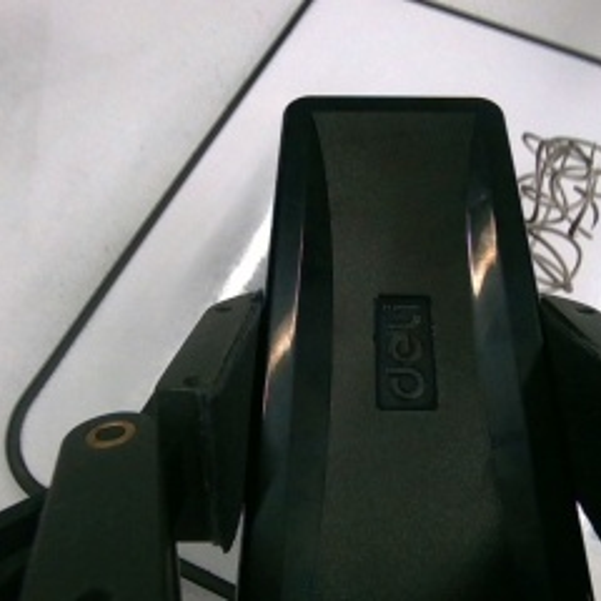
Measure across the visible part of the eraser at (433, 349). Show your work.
Real size ~ 4.2 cm
Edges: (266, 349), (542, 349)
Size in pixels = 542 - 266 = 276 px
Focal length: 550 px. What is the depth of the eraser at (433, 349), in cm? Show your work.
Depth = focal length * real size / size in pixels = 550 * 4.2 / 276 = 8.4 cm
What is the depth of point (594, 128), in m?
0.18
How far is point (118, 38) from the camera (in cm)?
19.7
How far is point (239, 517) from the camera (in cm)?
7.5
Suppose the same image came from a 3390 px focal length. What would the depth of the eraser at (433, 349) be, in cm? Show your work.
Depth = focal length * real size / size in pixels = 3390 * 4.2 / 276 = 51.6 cm
